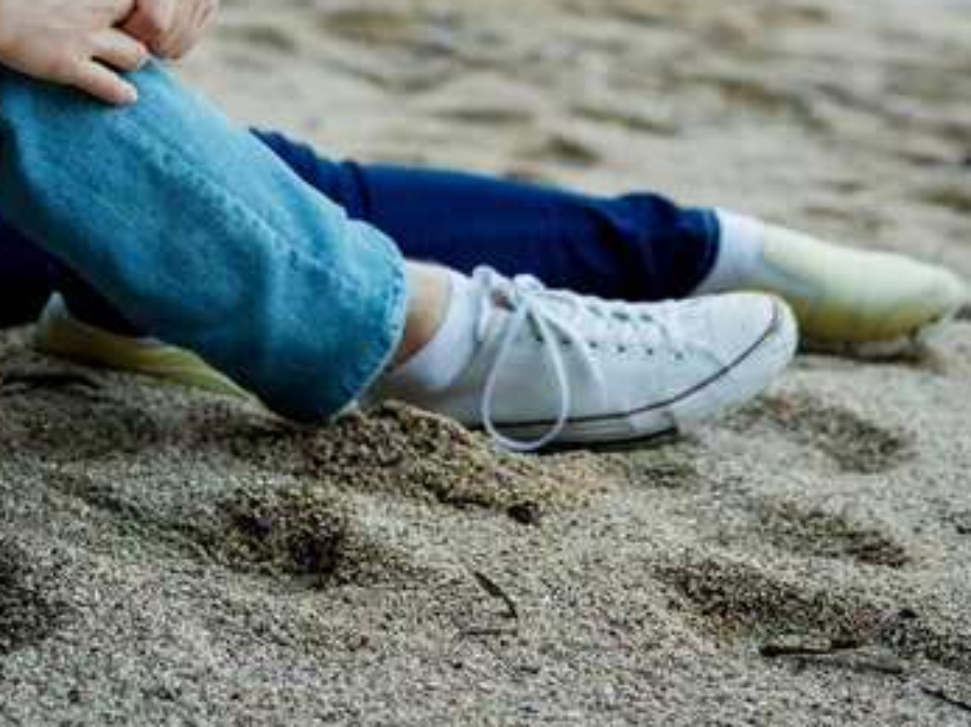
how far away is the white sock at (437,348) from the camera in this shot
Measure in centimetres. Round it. 143
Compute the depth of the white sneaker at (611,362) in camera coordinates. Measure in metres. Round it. 1.45
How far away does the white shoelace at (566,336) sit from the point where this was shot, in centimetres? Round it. 145
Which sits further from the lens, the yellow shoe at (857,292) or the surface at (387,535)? yellow shoe at (857,292)
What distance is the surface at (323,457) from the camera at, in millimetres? 1392
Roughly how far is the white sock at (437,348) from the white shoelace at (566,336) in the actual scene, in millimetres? 82
